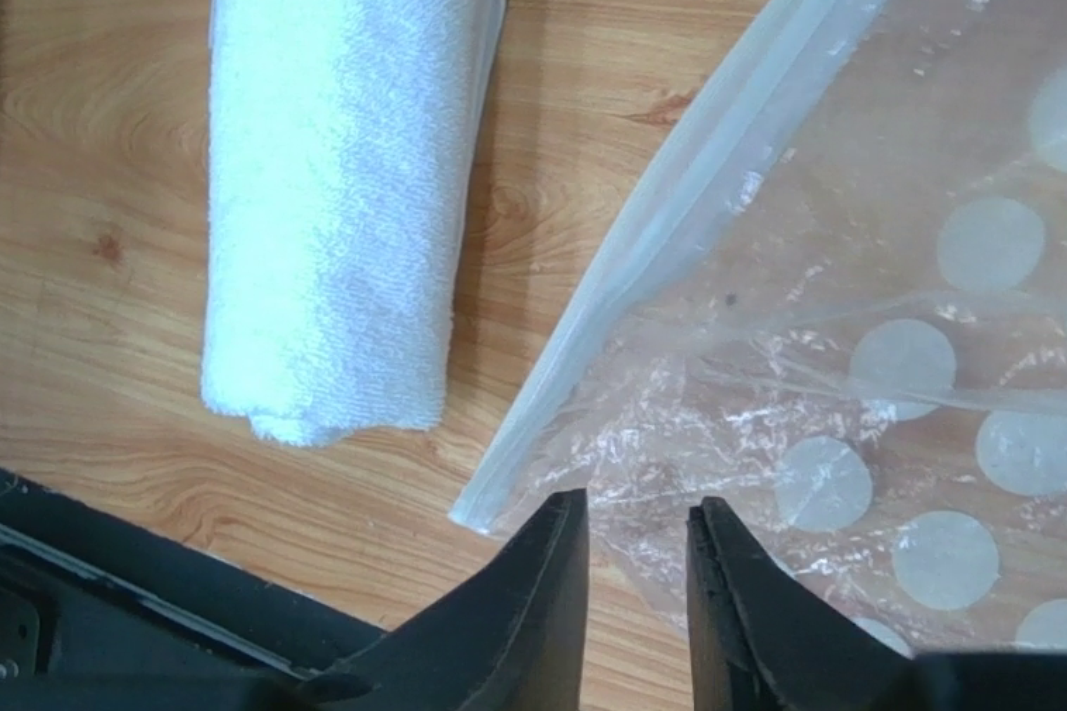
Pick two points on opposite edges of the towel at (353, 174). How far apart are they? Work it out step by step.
True size: about 7.9 cm
Endpoints: (210, 171), (468, 177)
Apparent size = sqrt((468 - 210)^2 + (177 - 171)^2) = 258 px
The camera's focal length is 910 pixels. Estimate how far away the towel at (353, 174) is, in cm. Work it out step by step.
Distance from the camera = focal length * true size / apparent size = 910 * 7.9 / 258 = 27.9 cm
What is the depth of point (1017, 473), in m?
0.255
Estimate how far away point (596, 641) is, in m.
0.311
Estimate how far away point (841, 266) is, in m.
0.271
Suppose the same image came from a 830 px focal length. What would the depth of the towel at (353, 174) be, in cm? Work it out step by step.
Distance from the camera = focal length * true size / apparent size = 830 * 7.9 / 258 = 25.4 cm
